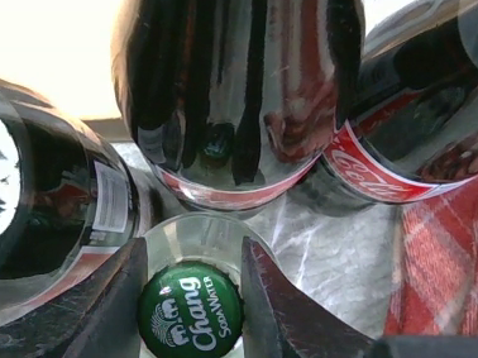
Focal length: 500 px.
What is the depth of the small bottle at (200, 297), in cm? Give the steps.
Actual size ≈ 2.5 cm
Edges: (145, 287), (242, 306)
Size in pixels = √((242 − 145)² + (306 − 287)²) = 99 px
Depth = focal length × actual size / size in pixels = 500 × 2.5 / 99 = 12.6 cm
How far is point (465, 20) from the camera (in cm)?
10.3
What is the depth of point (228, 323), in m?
0.12
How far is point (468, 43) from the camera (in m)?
0.10
